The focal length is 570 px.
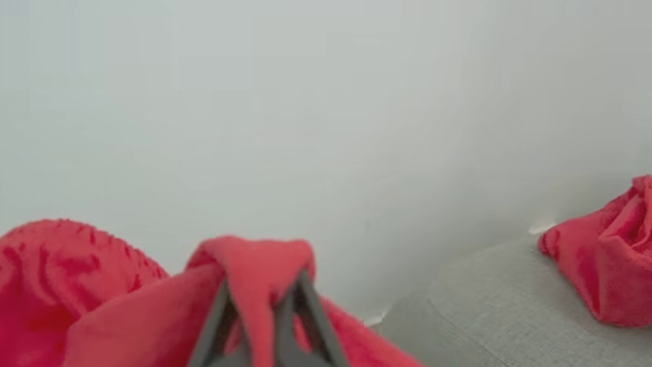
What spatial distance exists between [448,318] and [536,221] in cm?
63.5

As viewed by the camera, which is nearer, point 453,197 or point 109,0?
point 109,0

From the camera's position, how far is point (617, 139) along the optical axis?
1195mm

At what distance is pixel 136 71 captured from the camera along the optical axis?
56.8 centimetres

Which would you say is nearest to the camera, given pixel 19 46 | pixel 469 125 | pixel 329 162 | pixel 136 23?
pixel 19 46

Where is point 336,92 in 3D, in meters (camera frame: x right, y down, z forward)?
(0.012, -0.114, 0.732)

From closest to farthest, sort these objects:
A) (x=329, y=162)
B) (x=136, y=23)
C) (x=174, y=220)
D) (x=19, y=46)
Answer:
(x=19, y=46) < (x=136, y=23) < (x=174, y=220) < (x=329, y=162)

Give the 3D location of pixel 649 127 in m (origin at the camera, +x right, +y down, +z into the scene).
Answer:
(0.655, -0.110, 1.246)

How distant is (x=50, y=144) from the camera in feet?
1.774

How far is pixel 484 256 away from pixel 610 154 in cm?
67.3

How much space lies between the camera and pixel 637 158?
50.23 inches

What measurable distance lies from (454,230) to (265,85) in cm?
48.8

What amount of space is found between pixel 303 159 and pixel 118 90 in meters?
0.263

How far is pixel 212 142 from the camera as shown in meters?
0.652

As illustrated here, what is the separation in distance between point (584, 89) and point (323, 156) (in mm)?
544

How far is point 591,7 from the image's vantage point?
96.4cm

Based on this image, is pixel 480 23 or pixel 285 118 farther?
pixel 480 23

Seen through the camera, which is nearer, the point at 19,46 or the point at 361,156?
the point at 19,46

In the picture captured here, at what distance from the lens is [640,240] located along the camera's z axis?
0.549 meters

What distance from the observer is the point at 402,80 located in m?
0.790

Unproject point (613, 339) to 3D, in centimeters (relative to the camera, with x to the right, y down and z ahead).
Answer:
(25.7, 14.1, 52.8)

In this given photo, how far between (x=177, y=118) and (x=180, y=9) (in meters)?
0.113

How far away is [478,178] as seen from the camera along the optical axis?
0.982 m
